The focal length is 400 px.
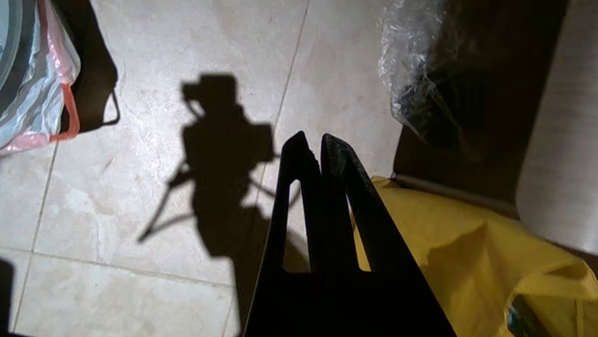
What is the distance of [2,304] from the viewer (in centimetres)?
56.9

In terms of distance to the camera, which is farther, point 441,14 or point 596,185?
point 441,14

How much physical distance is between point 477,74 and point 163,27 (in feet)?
1.628

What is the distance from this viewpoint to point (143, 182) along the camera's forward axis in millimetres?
601

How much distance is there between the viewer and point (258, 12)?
612 millimetres

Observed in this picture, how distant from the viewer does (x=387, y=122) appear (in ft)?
2.278

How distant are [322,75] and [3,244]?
0.539 metres

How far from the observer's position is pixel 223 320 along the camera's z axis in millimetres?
655

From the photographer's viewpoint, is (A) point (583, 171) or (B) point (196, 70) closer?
(A) point (583, 171)

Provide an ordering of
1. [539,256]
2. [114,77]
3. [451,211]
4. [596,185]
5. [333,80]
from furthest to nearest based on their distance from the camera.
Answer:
[333,80]
[114,77]
[451,211]
[539,256]
[596,185]

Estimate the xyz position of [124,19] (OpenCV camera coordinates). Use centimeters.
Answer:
(-25.2, -21.5, 56.5)

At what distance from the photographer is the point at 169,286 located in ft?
2.060

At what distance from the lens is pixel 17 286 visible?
0.572 metres

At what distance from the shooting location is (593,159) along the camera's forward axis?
31.3cm

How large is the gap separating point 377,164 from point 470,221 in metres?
0.264

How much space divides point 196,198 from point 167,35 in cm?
24.9

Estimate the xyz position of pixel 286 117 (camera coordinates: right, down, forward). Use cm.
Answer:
(-2.1, -8.3, 64.6)

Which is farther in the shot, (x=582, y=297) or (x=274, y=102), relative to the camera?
(x=274, y=102)

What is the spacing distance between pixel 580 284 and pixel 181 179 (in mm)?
508

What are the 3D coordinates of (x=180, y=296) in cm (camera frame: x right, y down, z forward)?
(-19.0, 20.2, 63.3)

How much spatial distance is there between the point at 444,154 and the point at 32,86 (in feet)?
2.028

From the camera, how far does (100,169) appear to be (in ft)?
1.916

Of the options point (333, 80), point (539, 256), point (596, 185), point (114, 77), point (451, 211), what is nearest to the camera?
point (596, 185)
